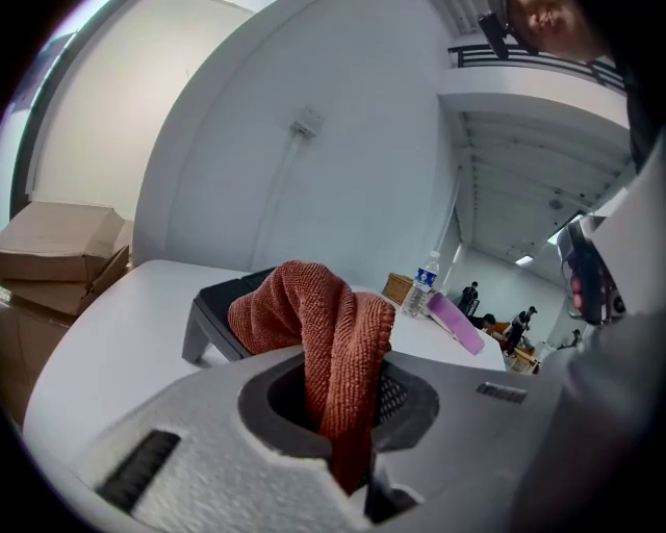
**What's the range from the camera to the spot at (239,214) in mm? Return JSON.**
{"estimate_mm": 396}

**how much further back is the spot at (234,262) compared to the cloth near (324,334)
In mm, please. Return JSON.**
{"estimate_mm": 353}

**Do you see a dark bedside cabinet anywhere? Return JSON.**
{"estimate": false}

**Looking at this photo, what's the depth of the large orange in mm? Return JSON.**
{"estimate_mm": null}

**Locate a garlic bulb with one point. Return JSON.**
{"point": null}

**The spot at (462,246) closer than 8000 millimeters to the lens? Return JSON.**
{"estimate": true}

